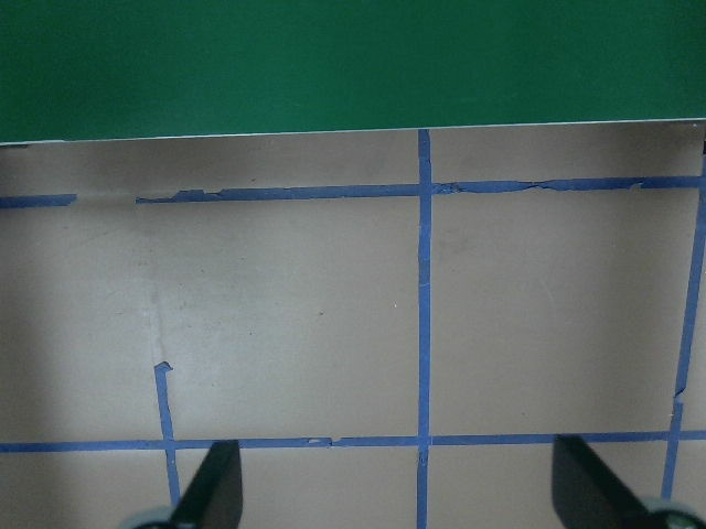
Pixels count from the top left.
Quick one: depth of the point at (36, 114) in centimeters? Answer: 35.7 centimetres
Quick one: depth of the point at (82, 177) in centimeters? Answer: 43.8 centimetres
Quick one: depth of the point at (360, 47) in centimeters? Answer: 34.5 centimetres
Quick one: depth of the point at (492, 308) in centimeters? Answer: 46.0 centimetres
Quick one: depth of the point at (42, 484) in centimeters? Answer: 50.8 centimetres
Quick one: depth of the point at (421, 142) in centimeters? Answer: 42.8 centimetres
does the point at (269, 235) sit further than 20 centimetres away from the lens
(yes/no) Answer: Yes
